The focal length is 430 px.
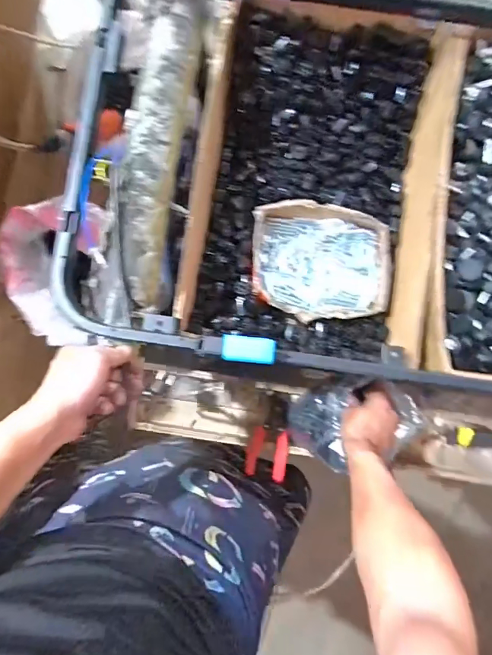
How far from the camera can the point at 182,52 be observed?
1.864 ft

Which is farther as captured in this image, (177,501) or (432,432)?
(432,432)

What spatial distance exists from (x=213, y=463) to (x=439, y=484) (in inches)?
38.50

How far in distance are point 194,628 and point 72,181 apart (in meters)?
0.472

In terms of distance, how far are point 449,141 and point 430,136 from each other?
0.133ft

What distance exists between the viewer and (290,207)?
613 millimetres

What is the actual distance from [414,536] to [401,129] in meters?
0.573

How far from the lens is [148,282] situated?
1.728 ft

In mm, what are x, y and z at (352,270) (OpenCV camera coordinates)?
(162, -88, 648)

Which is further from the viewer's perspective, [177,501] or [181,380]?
[181,380]

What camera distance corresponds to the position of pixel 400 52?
628 millimetres

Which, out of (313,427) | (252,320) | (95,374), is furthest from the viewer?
(313,427)

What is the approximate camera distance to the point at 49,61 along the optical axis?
35.28 inches

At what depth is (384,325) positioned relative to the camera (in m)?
0.644

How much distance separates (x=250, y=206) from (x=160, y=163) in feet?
0.533

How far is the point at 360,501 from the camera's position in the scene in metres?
0.529

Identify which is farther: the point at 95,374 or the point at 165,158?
the point at 165,158

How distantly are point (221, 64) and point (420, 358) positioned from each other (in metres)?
0.476

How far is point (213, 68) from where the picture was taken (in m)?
0.566

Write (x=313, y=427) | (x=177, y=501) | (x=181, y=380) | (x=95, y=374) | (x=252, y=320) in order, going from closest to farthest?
(x=95, y=374) → (x=177, y=501) → (x=252, y=320) → (x=313, y=427) → (x=181, y=380)

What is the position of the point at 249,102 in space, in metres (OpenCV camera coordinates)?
(0.006, -0.349, 0.654)

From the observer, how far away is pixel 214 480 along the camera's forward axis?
0.614m

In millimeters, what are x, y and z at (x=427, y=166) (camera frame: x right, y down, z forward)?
(252, -223, 587)
